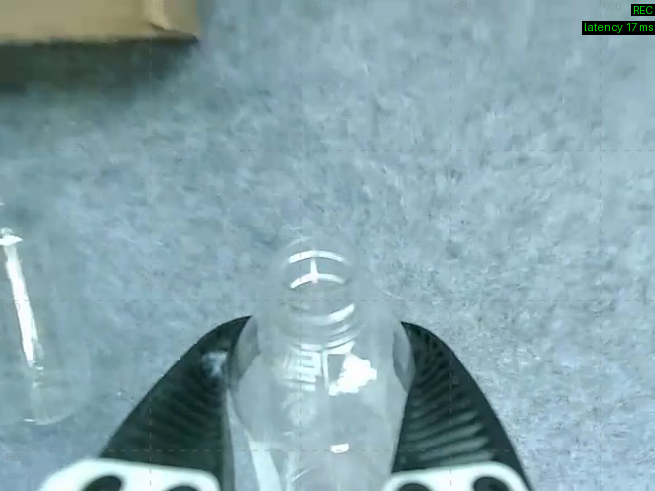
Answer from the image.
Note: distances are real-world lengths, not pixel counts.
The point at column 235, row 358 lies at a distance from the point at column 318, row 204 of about 0.099m.
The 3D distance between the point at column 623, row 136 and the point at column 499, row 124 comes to 0.050m.
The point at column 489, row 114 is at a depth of 0.181m.
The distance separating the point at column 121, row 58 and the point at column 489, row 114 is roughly 0.143m.
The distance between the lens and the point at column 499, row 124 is 0.183m.
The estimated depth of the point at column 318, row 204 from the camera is 0.197m.
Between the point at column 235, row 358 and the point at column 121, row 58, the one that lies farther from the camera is the point at column 121, row 58.
